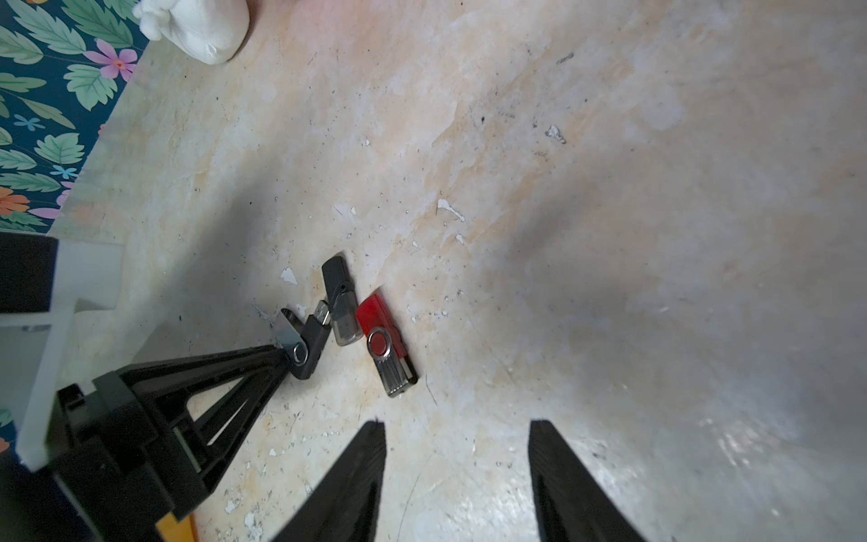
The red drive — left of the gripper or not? yep
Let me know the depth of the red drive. 0.174 m
